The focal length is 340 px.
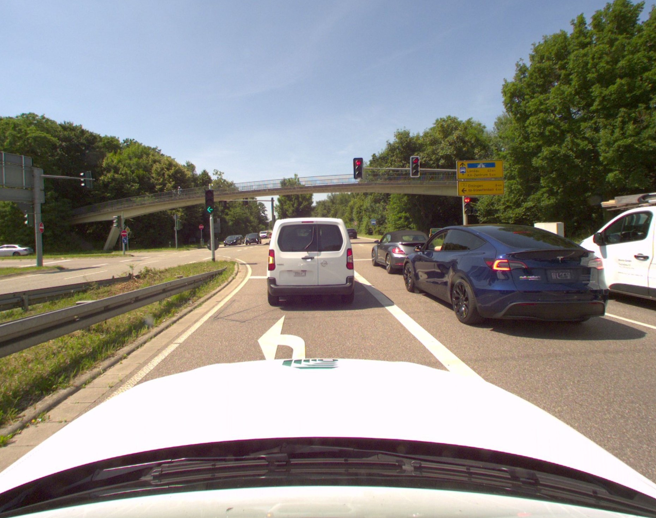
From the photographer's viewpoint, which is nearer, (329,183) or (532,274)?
(532,274)

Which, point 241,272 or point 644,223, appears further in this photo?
point 241,272

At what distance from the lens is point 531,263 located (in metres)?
4.95

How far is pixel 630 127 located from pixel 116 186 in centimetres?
5584

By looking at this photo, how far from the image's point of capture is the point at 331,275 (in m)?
6.81

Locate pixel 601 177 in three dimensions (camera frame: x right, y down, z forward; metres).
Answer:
(15.80, -4.75, 20.73)

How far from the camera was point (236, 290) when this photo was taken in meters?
8.78

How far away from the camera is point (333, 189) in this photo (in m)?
36.9

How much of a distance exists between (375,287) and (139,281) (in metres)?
6.83

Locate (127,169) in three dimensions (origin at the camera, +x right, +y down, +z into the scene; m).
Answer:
(-33.19, -14.52, 53.35)

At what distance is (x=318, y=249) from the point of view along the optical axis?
6.81 metres

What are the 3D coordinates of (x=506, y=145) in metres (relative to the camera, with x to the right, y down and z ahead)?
(13.56, -8.64, 26.56)

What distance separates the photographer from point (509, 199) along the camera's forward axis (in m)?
29.9

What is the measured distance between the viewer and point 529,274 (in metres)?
4.97

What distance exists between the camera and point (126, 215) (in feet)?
143

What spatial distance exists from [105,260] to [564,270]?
1153 inches

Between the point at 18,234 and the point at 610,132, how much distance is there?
190 ft

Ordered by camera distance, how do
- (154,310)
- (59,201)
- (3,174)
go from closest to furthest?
(154,310), (3,174), (59,201)

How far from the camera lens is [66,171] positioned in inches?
1831

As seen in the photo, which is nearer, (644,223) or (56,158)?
(644,223)

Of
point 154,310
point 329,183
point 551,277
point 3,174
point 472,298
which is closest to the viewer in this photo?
point 551,277

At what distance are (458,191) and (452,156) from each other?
53.4 feet

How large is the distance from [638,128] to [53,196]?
56.7m
